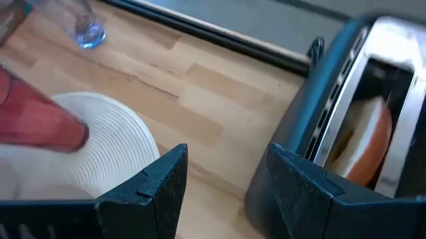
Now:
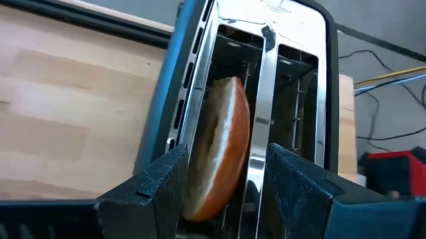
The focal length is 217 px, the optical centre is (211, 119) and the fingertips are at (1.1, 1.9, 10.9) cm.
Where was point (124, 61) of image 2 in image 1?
[261, 81]
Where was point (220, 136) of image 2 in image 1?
[359, 143]
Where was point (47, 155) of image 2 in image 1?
[191, 137]
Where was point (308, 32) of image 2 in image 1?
out of view
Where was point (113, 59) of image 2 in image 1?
[253, 78]
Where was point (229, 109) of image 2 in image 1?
[370, 123]
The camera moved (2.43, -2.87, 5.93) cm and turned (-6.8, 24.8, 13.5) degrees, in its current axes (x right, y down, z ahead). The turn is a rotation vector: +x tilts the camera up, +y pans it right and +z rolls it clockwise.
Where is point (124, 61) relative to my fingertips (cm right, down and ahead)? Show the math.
Match in image 1: (261, 81)
Lens distortion: small
Corrected for the turn = (261, 81) rotated by (6.8, -24.8, -13.5) degrees = (152, 54)
Parallax in x = 152 − 124 = 28 px
Pixels from centre = 152 − 211 = -59 px
Depth = (focal length × move right − pixels from centre × move ahead) / parallax = (217 × 2.43 − (-59) × 5.93) / 28 = (527.31 − (-349.87)) / 28 = 877.18 / 28 = 31.3 cm
Right of the camera = (x − centre x) × depth / focal length = (124 − 211) × 31.3 / 217 = -12.5 cm
Down from the camera = (y − centre y) × depth / focal length = (61 − 119) × 31.3 / 217 = -8.4 cm
Offset = (right, down, depth) − fingertips = (-12.5, -8.4, 31.3) − (1.1, 1.9, 10.9) = (-13.6, -10.3, 20.4) cm
Between the fingers? no
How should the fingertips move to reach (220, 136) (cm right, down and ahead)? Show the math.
Match in image 1: (359, 143)
Lens distortion: small
Corrected for the turn = (359, 143) rotated by (6.8, -24.8, -13.5) degrees = (246, 96)
Parallax in y = 96 − 136 = -40 px
Pixels from centre = 96 − 119 = -23 px
Depth = (focal length × move down − pixels from centre × move ahead) / parallax = (217 × (-2.87) − (-23) × 5.93) / (-40) = (-622.79 − (-136.39)) / (-40) = -486.4 / (-40) = 12.2 cm
Right of the camera = (x − centre x) × depth / focal length = (220 − 211) × 12.2 / 217 = 0.5 cm
Down from the camera = (y − centre y) × depth / focal length = (136 − 119) × 12.2 / 217 = 1.0 cm
Offset = (right, down, depth) − fingertips = (0.5, 1.0, 12.2) − (1.1, 1.9, 10.9) = (-0.6, -0.9, 1.3) cm
Between the fingers? no
